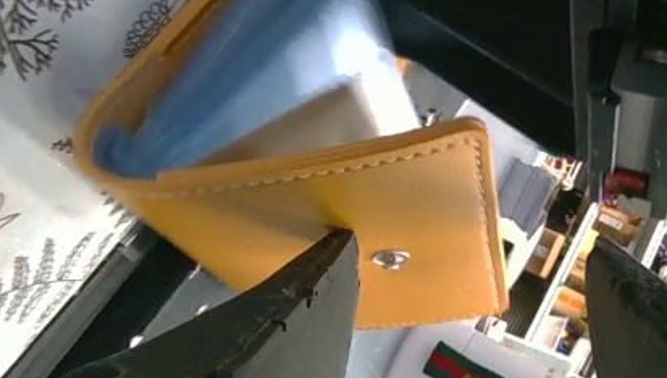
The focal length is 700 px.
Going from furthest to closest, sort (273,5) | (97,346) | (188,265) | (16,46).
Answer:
(188,265), (97,346), (273,5), (16,46)

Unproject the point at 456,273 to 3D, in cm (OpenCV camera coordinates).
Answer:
(2.8, 1.9, 15.7)

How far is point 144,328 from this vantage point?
0.636 ft

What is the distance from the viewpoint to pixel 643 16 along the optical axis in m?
0.095

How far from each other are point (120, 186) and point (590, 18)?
0.288ft

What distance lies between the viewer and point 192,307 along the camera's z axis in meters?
0.212

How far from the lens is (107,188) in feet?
0.455

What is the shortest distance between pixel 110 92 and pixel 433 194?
6.2 centimetres

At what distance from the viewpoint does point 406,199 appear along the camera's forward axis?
133mm

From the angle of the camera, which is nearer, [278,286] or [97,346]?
[278,286]

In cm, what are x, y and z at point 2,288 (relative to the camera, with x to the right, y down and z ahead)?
(-5.9, 1.8, 14.2)

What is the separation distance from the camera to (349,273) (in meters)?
0.142

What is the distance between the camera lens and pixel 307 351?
0.365 ft

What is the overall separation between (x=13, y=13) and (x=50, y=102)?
0.019 meters

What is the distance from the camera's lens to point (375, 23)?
0.151 m

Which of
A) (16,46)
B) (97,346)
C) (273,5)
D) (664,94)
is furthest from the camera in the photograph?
(97,346)

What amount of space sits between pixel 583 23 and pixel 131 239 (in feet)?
0.379

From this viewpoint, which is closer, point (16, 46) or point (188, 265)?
point (16, 46)

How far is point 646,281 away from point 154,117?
3.72 inches

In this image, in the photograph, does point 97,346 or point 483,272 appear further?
point 97,346

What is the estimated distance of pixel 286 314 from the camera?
0.335 ft

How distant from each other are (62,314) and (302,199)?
0.206 feet

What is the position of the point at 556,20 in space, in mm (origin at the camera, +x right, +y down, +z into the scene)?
(43, -33, 128)
